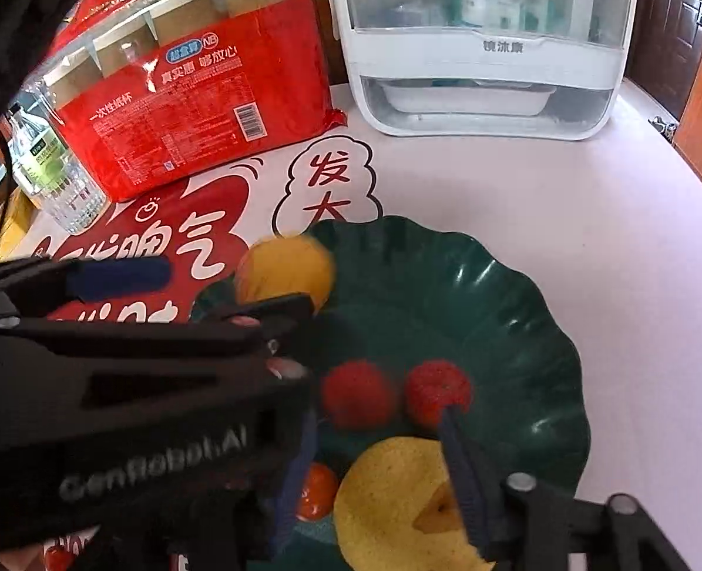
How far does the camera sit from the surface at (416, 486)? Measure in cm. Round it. 11cm.
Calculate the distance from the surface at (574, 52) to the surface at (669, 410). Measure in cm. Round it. 27cm.
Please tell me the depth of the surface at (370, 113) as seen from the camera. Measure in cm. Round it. 30cm.
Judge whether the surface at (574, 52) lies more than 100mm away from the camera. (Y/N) Y.
